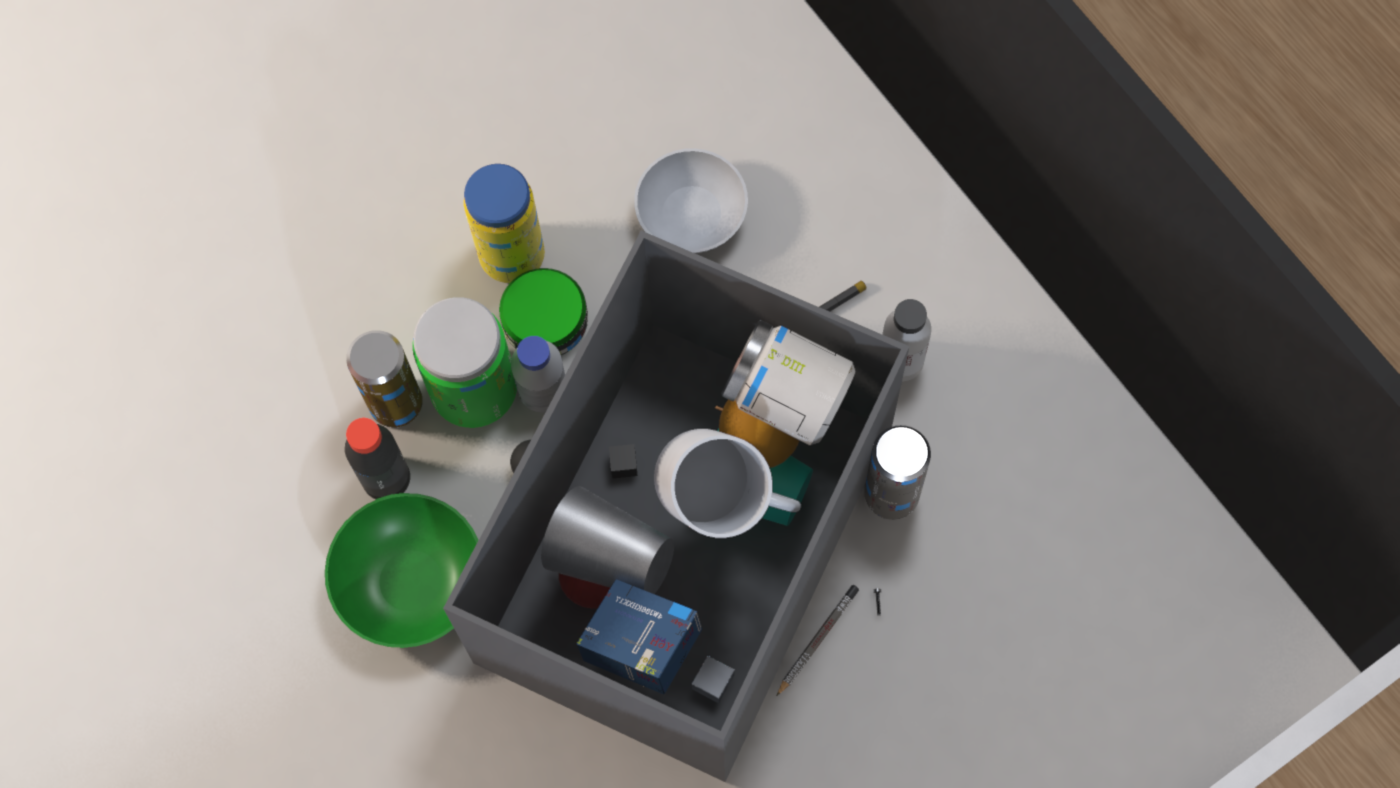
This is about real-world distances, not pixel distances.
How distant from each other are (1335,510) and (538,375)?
0.784 metres

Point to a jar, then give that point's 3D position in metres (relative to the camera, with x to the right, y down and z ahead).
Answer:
[789, 382], at (0.077, -0.010, 1.871)

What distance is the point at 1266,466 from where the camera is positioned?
219.3 cm

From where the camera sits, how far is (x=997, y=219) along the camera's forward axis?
96.23 inches

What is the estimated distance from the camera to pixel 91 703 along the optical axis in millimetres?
2022

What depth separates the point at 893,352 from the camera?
190.5 cm

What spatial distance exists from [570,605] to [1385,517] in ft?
2.509

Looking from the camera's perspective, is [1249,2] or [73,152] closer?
[73,152]

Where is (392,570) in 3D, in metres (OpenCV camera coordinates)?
(-0.291, 0.167, 2.055)

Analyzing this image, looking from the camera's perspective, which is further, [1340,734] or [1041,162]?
[1340,734]

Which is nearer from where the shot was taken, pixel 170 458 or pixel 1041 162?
pixel 170 458

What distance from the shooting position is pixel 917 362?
6.794 feet

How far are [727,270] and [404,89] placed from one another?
494mm

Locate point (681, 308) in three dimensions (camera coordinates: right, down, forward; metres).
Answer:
(-0.017, -0.081, 2.051)

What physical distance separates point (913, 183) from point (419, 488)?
1.898ft

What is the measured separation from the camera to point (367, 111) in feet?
7.275

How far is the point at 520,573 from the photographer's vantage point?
203.2cm

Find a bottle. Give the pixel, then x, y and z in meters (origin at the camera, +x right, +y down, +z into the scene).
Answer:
(911,333), at (0.196, -0.056, 2.009)

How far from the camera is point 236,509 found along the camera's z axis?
2.081 m
